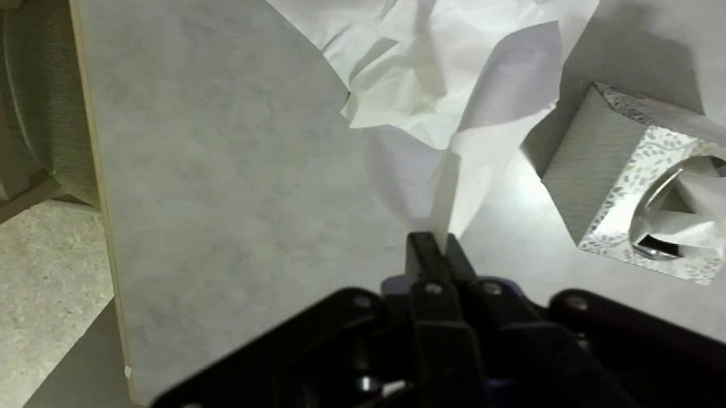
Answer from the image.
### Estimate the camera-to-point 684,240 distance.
389 millimeters

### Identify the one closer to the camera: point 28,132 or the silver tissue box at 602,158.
the silver tissue box at 602,158

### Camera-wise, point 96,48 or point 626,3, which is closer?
point 626,3

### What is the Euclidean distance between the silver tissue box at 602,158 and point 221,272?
456 millimeters

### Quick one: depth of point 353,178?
570 millimeters

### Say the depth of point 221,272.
651 millimeters

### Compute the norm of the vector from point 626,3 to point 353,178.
303 millimeters

